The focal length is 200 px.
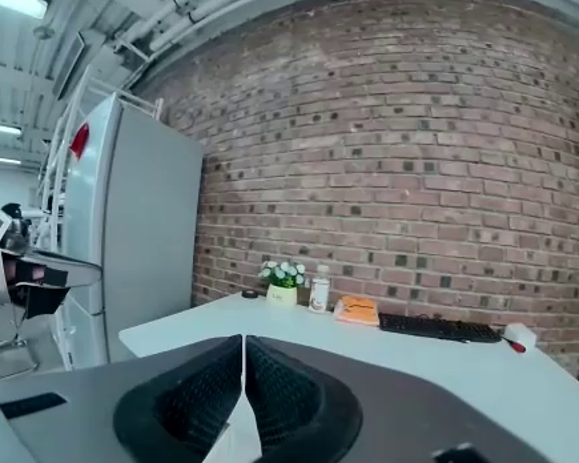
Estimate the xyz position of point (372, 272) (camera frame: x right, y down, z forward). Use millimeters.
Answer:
(318, 151, 760)

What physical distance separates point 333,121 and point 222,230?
0.736 m

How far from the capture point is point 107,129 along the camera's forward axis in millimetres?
491

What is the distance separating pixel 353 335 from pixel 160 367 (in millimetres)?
627

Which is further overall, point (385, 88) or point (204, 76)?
point (204, 76)

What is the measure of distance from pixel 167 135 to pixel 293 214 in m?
0.673

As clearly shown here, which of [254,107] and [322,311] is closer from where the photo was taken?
[322,311]

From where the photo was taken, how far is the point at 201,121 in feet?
3.626

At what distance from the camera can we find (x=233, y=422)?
219 millimetres

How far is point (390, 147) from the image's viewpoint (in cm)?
75.3

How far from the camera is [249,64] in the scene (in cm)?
99.9

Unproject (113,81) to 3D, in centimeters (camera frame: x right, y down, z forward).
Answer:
(-170.3, -161.5, 132.4)

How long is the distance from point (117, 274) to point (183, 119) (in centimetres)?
113.1

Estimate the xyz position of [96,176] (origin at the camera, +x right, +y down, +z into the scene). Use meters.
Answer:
(-0.639, -0.203, 0.483)

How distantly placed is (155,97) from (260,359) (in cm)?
209.8

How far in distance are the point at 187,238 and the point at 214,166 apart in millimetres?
429

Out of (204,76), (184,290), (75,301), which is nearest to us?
(75,301)

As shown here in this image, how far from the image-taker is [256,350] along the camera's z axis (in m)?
0.092

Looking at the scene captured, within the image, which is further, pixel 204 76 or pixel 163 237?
pixel 204 76

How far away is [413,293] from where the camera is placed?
0.702m

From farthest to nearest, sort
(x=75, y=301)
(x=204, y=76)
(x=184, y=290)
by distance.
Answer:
(x=204, y=76)
(x=184, y=290)
(x=75, y=301)

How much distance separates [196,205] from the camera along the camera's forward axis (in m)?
0.985

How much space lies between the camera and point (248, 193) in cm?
96.1
